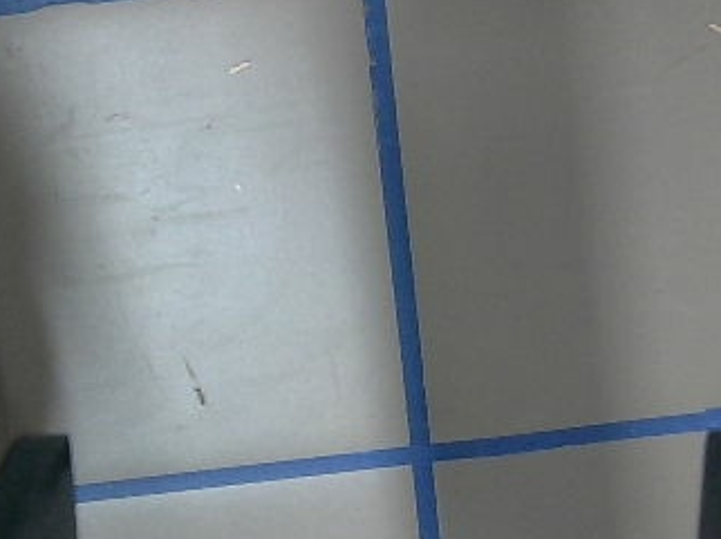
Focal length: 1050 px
Operator: Find the depth of the spot at (3, 428).
Robot: The camera sees the spot at (3, 428) at a depth of 49 cm.
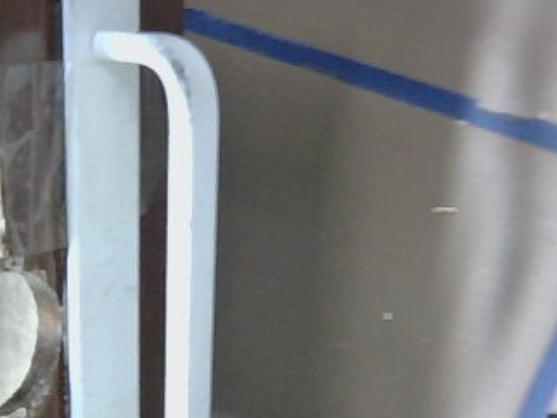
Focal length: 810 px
Operator: Find the depth of the spot at (509, 69).
Robot: The camera sees the spot at (509, 69) at a depth of 30 cm.
